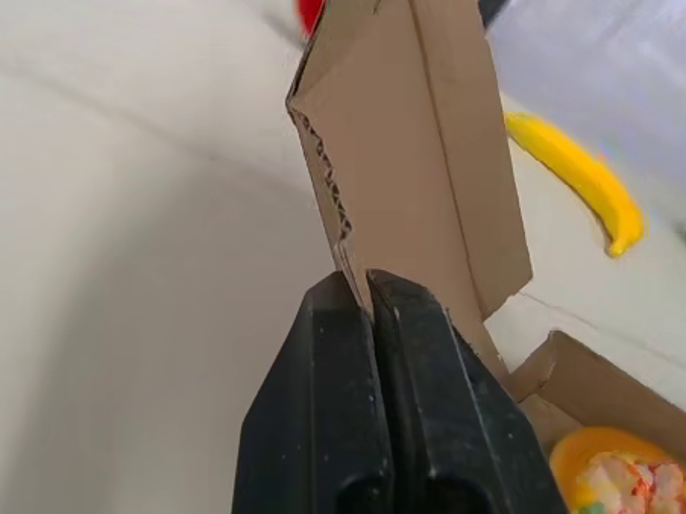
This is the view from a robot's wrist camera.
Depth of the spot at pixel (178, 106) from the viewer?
33.7 centimeters

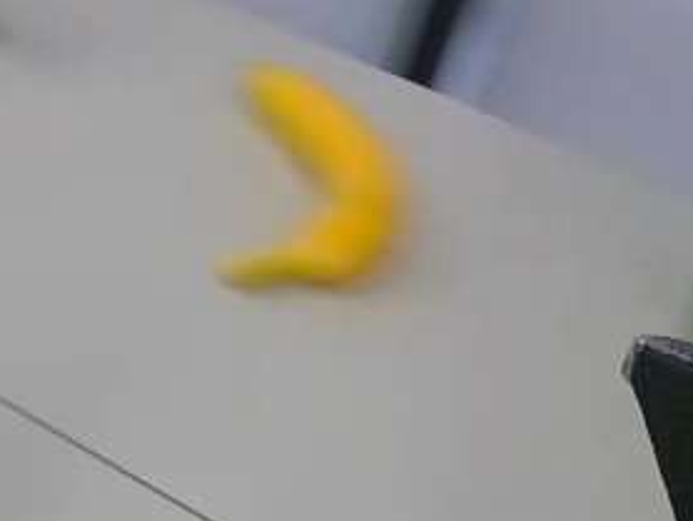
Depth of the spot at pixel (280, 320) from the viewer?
38.5 centimeters

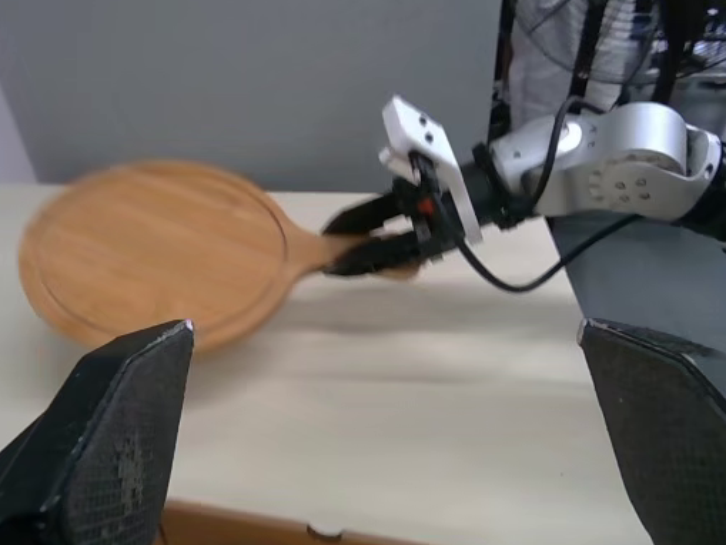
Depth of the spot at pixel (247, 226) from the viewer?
41.8 centimeters

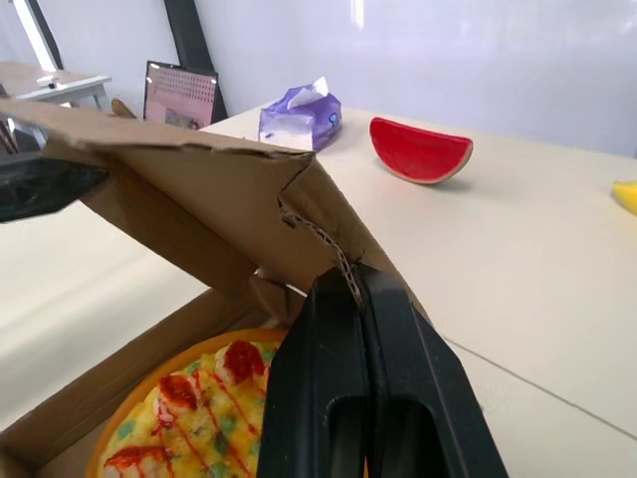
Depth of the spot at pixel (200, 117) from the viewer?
90.7 centimeters

